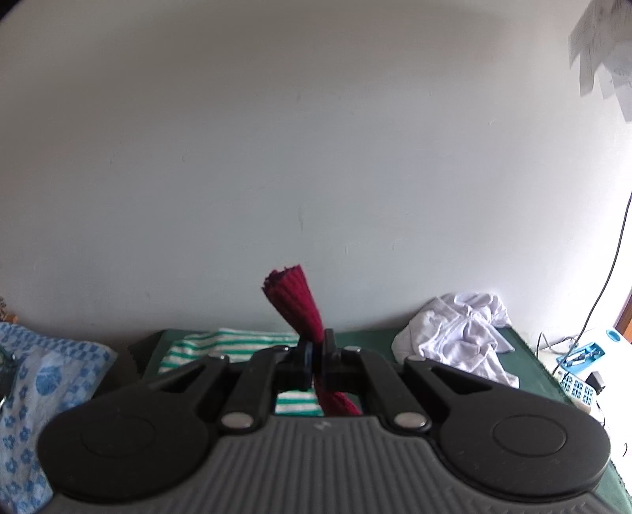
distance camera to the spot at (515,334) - 54.4 cm
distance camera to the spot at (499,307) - 57.1 cm
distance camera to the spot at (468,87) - 38.0 cm
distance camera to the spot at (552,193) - 48.4 cm
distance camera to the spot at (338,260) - 49.7 cm
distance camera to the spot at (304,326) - 11.5 cm
